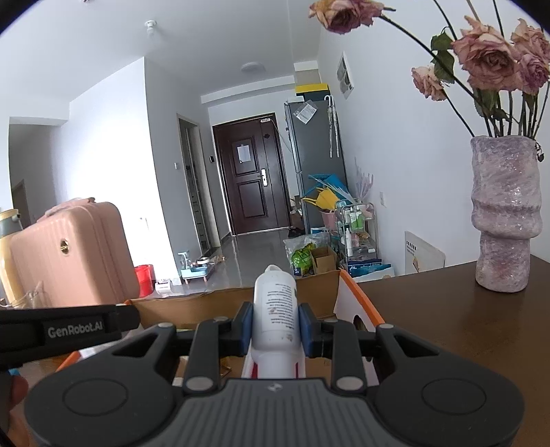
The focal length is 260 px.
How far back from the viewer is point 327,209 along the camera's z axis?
2462 mm

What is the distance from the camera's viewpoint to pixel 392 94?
1.04 m

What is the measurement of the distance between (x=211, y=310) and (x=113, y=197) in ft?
9.55

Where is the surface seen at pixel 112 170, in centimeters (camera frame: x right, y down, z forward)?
(-189.9, -91.1, 243.6)

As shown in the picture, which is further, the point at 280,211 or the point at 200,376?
the point at 280,211

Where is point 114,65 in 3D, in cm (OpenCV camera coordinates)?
(-187.8, -212.4, 194.6)

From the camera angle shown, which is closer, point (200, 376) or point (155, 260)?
point (200, 376)

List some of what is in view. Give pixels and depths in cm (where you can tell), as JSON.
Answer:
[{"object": "white bottle", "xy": [275, 307], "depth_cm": 13.1}, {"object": "purple vase", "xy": [504, 213]}]

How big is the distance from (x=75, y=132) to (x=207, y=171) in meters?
2.26

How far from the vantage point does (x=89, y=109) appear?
2.23 metres

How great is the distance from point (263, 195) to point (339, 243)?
273.9cm

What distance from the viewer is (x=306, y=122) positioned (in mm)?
2613

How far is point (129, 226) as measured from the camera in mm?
2610

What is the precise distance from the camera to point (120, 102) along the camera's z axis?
7.223 ft

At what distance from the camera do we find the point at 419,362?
0.195 feet

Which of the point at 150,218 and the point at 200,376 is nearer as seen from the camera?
the point at 200,376

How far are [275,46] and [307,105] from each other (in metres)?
1.03

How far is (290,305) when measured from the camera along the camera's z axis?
0.14 m
